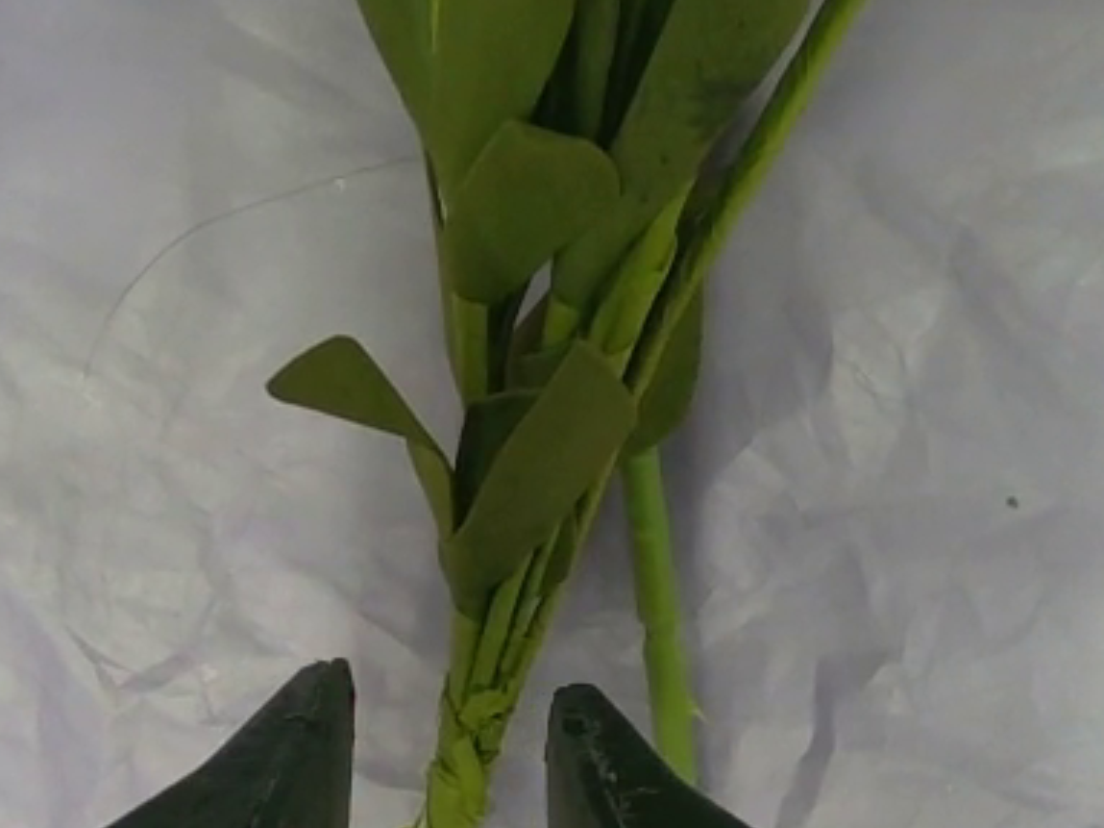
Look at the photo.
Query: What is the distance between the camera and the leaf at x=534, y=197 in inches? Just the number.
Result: 5
